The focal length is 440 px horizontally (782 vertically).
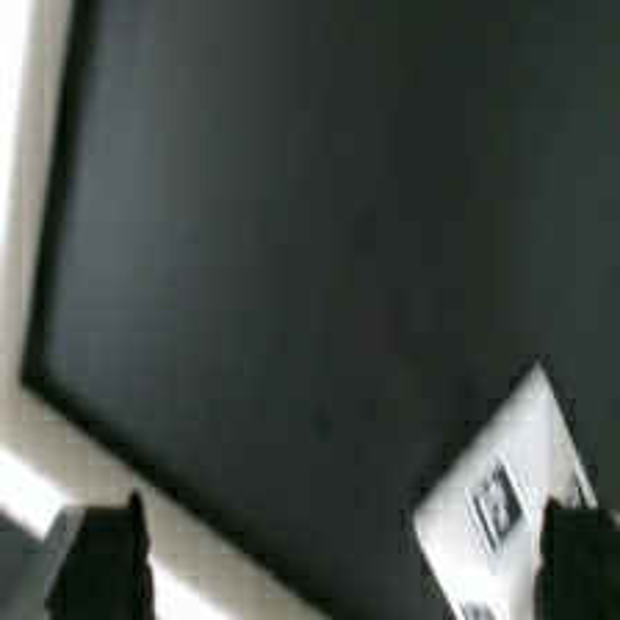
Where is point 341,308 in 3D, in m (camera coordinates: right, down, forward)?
(0.015, 0.001, 0.238)

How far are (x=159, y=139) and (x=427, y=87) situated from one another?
0.14 m

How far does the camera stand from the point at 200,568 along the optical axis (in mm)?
243

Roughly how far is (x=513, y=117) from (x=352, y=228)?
85 millimetres

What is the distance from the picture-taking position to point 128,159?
0.745ft

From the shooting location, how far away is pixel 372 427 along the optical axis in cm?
25.1

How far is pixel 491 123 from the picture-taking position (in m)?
0.22

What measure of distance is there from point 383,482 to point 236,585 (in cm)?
9.0

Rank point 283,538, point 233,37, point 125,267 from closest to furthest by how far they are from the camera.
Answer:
point 233,37 < point 125,267 < point 283,538

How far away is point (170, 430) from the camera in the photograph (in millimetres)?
255

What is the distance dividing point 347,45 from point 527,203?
0.10 meters

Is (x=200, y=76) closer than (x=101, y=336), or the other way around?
(x=200, y=76)

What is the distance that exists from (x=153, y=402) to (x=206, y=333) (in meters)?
0.04

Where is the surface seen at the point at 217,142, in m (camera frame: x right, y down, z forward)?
(-0.050, -0.047, 0.224)

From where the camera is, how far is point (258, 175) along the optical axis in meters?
0.23

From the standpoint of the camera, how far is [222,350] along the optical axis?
0.804 feet

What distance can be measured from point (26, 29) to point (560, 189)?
0.859ft

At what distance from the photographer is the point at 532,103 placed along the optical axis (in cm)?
21.6

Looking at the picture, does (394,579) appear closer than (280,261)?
No

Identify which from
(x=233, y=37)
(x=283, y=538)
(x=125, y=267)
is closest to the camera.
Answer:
(x=233, y=37)

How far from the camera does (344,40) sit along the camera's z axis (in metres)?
0.21

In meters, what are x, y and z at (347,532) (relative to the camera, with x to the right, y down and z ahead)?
(0.020, 0.077, 0.264)

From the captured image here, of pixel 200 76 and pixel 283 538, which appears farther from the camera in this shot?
pixel 283 538
